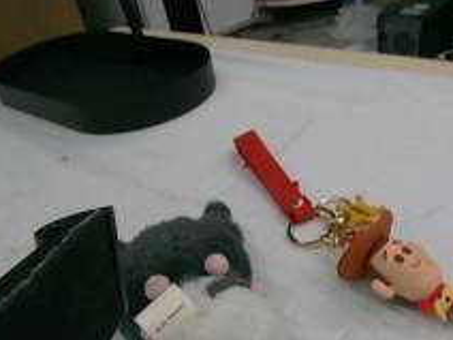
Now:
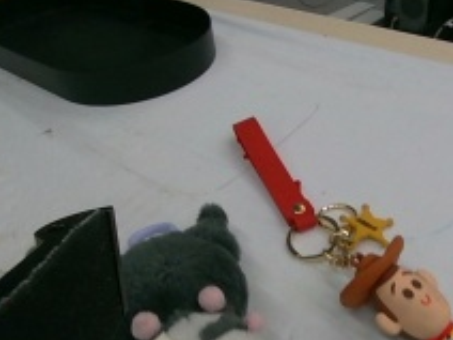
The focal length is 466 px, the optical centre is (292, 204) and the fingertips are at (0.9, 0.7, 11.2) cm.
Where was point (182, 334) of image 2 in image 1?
[191, 290]
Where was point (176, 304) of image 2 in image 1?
[185, 270]
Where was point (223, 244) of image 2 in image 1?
[227, 228]
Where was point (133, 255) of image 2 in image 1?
[144, 234]
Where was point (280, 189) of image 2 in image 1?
[280, 188]
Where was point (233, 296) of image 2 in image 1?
[238, 267]
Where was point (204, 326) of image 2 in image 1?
[210, 282]
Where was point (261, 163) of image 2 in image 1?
[261, 167]
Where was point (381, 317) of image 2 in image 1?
[376, 283]
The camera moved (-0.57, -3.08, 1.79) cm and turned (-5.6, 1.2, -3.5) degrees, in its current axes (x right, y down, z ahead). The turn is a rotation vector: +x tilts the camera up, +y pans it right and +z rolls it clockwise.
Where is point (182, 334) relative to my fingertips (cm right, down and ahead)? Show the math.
Same point in image 1: (191, 290)
Lens distortion: small
Without the rotation = (191, 290) rotated by (5.6, -1.2, 3.5) degrees = (178, 237)
Shift in y = 237 - 334 = -97 px
Pixels from centre = 237 - 204 = 33 px
Depth = (focal length · move down - pixels from centre · move ahead) / shift = (466 · (-3.08) - 33 · 1.79) / (-97) = (-1435.28 - 59.07) / (-97) = -1494.35 / (-97) = 15.4 cm
Right of the camera = (x - centre x) · depth / focal length = (182 - 292) · 15.4 / 466 = -3.6 cm
Down from the camera = (y - centre y) · depth / focal length = (334 - 204) · 15.4 / 466 = 4.3 cm
From the fingertips = (right, down, depth) - fingertips = (-3.6, 4.3, 15.4) - (0.9, 0.7, 11.2) = (-4.5, 3.6, 4.2) cm
Between the fingers? no
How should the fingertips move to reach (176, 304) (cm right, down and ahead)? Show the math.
Same point in image 1: (185, 270)
Lens distortion: small
Without the rotation = (185, 270) rotated by (5.6, -1.2, 3.5) degrees = (173, 217)
Shift in y = 217 - 304 = -87 px
Pixels from centre = 217 - 204 = 13 px
Depth = (focal length · move down - pixels from centre · move ahead) / shift = (466 · (-3.08) - 13 · 1.79) / (-87) = (-1435.28 - 23.27) / (-87) = -1458.55 / (-87) = 16.8 cm
Right of the camera = (x - centre x) · depth / focal length = (176 - 292) · 16.8 / 466 = -4.2 cm
Down from the camera = (y - centre y) · depth / focal length = (304 - 204) · 16.8 / 466 = 3.6 cm
From the fingertips = (right, down, depth) - fingertips = (-4.2, 3.6, 16.8) - (0.9, 0.7, 11.2) = (-5.1, 2.9, 5.6) cm
Between the fingers? no
